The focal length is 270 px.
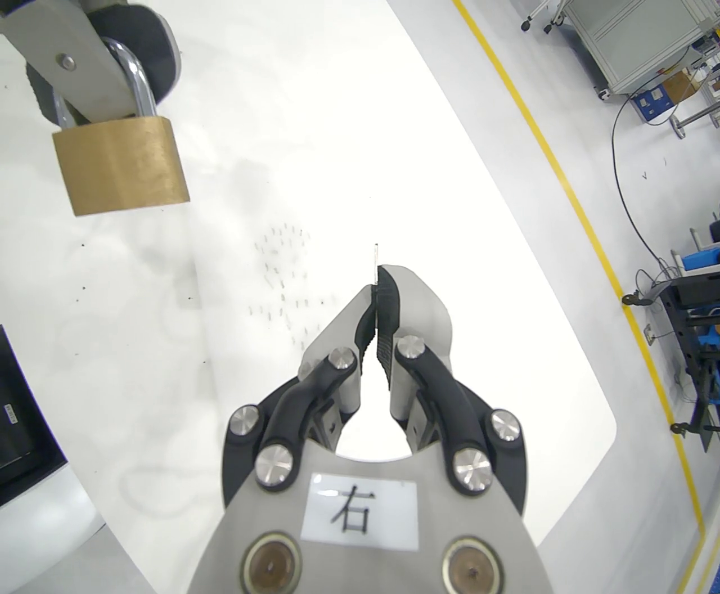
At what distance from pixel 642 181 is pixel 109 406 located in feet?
11.200

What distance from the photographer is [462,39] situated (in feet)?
5.446

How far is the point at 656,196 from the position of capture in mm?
2223

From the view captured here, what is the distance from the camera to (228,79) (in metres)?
0.301

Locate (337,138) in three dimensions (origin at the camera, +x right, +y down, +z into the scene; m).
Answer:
(-0.036, -0.187, 0.335)

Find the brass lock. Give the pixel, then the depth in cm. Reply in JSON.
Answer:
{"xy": [121, 167], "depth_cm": 8.9}

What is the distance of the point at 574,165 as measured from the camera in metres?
1.807

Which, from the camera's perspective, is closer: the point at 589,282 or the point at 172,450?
the point at 172,450

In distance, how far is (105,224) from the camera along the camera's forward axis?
23.9 cm

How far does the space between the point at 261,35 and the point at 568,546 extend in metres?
2.157

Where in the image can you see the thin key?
(376, 260)

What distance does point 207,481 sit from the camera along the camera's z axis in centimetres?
23.2

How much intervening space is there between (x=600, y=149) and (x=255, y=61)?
271.0 cm

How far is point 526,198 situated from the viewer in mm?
1553

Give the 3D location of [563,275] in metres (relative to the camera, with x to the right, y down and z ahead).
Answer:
(1.149, -0.060, 1.537)

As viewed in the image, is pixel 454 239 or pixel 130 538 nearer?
pixel 130 538

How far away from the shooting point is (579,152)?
186.8cm

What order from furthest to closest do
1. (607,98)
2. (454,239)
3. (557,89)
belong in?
(607,98), (557,89), (454,239)

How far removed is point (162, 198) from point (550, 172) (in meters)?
2.154
